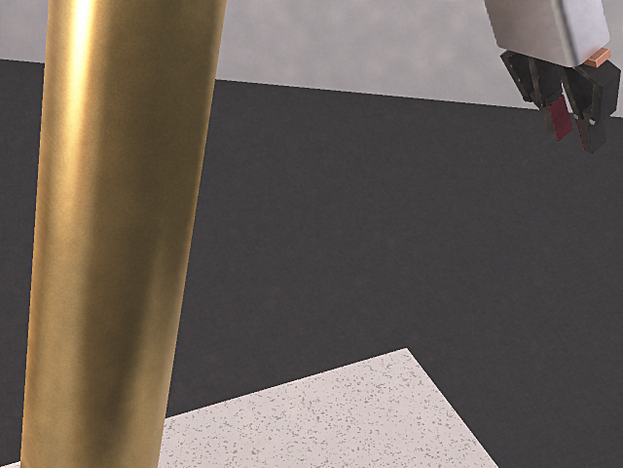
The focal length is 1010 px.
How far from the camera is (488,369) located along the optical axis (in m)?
2.28

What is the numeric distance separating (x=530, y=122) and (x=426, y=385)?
7.576 feet

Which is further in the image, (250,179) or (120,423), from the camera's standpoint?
(250,179)

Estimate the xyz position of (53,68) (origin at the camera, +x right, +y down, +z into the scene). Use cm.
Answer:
(-11.7, -7.4, 45.4)

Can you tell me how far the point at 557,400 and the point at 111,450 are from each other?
71.07 inches

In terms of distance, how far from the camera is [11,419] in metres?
2.11

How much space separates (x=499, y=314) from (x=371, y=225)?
0.46 meters

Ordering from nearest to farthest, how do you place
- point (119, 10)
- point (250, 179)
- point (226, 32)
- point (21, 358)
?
point (119, 10), point (21, 358), point (250, 179), point (226, 32)

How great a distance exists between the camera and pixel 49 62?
18.00 inches

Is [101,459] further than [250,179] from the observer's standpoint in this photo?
No

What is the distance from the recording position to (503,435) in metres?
2.12

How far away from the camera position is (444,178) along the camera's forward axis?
292.9cm

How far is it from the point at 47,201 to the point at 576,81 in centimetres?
40.1

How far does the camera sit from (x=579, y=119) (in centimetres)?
72.7

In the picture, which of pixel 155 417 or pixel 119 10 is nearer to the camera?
pixel 119 10

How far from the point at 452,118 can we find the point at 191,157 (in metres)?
2.81

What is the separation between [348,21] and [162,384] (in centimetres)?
276.9

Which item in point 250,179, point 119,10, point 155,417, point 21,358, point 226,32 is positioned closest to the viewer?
point 119,10

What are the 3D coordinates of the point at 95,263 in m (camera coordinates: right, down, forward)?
(-0.104, 0.014, 0.484)

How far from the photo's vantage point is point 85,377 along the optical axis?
51.7 centimetres

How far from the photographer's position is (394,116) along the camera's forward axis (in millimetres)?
3220

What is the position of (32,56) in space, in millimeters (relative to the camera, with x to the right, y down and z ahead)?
(-952, -606, 3433)

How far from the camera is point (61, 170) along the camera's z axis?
18.44 inches
